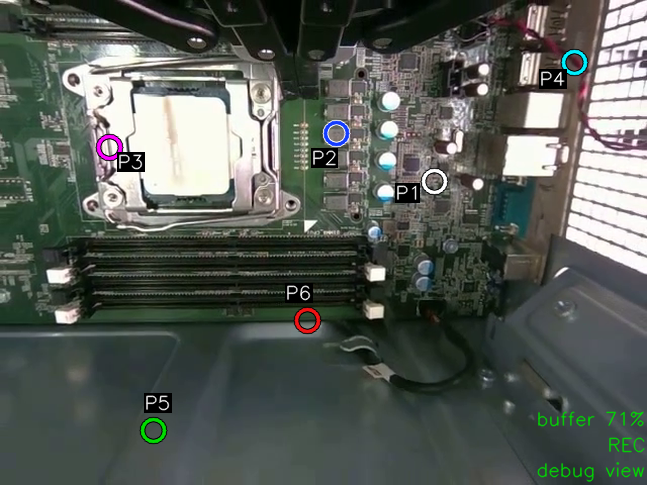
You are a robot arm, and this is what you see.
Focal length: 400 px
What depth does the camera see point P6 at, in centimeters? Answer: Close to 21.5 centimetres.
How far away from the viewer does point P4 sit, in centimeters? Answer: 13.5 centimetres.
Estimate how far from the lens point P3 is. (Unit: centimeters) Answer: It's 17.7 centimetres away.
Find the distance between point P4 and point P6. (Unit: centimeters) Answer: Around 16.2 centimetres, point to point.
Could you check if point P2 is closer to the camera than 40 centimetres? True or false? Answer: True
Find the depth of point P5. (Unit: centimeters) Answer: 14.0 centimetres or so.
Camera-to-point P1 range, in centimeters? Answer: The camera is 19.6 centimetres from point P1.
